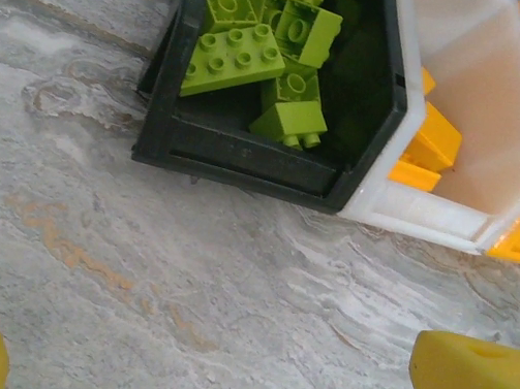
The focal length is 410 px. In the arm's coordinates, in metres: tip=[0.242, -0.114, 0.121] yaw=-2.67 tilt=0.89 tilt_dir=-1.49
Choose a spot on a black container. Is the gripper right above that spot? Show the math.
Black container: at (195, 134)
Going straight down, the gripper lands at: (108, 353)
Gap right in the picture ≈ 0.023 m
Gap up in the picture ≈ 0.096 m
Picture right, in the arm's axes = (cos(yaw), sin(yaw)) = (cos(-2.67), sin(-2.67)) = (-0.891, -0.454)
Picture up, in the arm's axes = (-sin(yaw), cos(yaw)) = (0.454, -0.891)
Move = gap right × picture right + gap up × picture up = 0.023 × (-0.891, -0.454) + 0.096 × (0.454, -0.891) = (0.023, -0.096) m
Target = tip + move = (0.242, -0.114) + (0.023, -0.096) = (0.265, -0.210) m
Length of the move = √(0.023² + (-0.096)²) = 0.099 m
Lined up (within 0.02 m)? 0.099 ≥ 0.02, so no
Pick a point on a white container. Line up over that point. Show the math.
White container: at (460, 23)
Going straight down, the gripper lands at: (108, 353)
Gap right in the picture ≈ 0.231 m
Gap up in the picture ≈ 0.231 m
Picture right, in the arm's axes = (cos(yaw), sin(yaw)) = (cos(-2.67), sin(-2.67)) = (-0.891, -0.454)
Picture up, in the arm's axes = (-sin(yaw), cos(yaw)) = (0.454, -0.891)
Move = gap right × picture right + gap up × picture up = 0.231 × (-0.891, -0.454) + 0.231 × (0.454, -0.891) = (-0.101, -0.311) m
Target = tip + move = (0.242, -0.114) + (-0.101, -0.311) = (0.141, -0.425) m
Length of the move = √((-0.101)² + (-0.311)²) = 0.327 m
Lined up before the move (within 0.02 m)? 0.327 ≥ 0.02, so no
